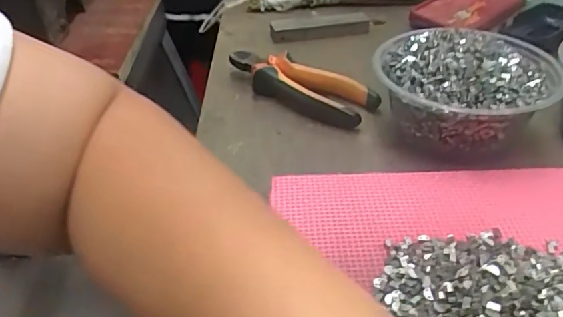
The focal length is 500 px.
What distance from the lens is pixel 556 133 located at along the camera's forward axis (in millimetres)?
392

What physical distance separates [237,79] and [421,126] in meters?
0.202

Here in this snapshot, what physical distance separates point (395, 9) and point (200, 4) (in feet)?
1.594

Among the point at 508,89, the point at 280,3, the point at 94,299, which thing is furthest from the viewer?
the point at 94,299

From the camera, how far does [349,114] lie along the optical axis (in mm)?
408

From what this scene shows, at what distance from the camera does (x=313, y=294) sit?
0.159m

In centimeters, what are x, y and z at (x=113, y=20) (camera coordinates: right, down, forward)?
(-23.6, -19.4, 70.2)

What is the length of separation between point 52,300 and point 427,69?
1.067 metres

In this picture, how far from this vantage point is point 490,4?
60.6 cm

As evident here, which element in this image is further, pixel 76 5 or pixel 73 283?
pixel 73 283

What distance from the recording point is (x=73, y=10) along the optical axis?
676 mm

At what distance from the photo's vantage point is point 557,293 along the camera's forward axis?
238 millimetres

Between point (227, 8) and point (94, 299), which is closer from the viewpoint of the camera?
point (227, 8)

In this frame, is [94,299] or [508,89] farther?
[94,299]

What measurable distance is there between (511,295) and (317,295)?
0.124 metres

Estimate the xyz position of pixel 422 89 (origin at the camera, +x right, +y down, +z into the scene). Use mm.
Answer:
(100, -49, 351)

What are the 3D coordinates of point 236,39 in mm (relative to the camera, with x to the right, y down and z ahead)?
(-51, -137, 569)

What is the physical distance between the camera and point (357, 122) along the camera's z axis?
406mm

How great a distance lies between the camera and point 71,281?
114.6 centimetres

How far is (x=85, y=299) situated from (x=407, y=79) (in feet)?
3.310

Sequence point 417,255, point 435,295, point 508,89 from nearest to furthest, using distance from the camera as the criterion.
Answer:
1. point 435,295
2. point 417,255
3. point 508,89

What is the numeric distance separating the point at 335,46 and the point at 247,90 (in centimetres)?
14.6

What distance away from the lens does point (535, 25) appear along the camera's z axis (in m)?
0.547
